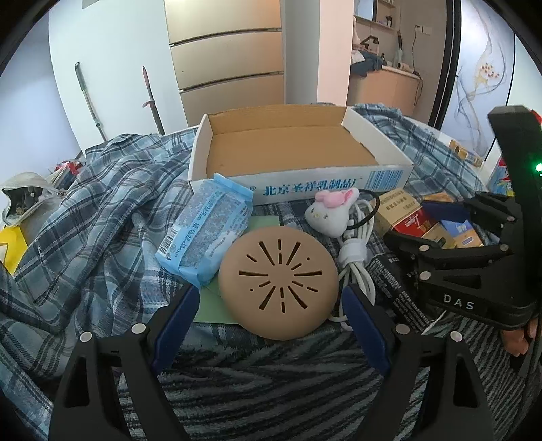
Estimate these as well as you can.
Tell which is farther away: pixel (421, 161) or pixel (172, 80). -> pixel (172, 80)
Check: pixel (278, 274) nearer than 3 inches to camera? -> no
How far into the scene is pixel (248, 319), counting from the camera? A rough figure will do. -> 5 inches
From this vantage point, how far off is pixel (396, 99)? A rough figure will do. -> 47 inches
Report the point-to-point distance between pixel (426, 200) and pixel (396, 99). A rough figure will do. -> 66 inches
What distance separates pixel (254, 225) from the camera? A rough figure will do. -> 7 inches
